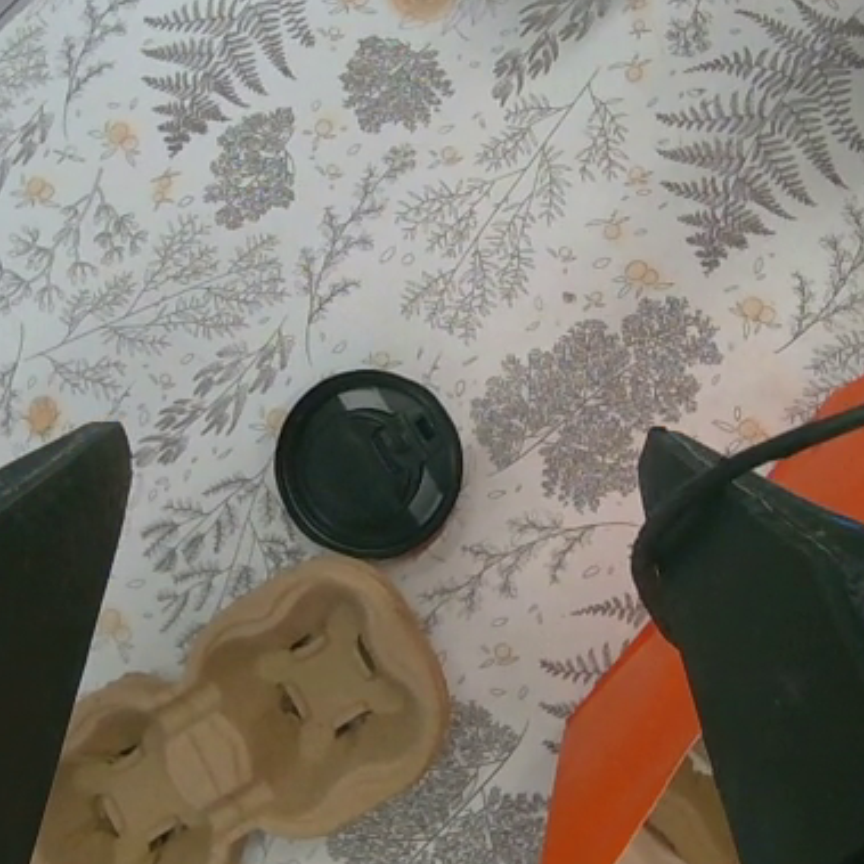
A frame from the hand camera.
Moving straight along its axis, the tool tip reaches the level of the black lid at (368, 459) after 16.0 centimeters.
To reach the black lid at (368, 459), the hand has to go left.
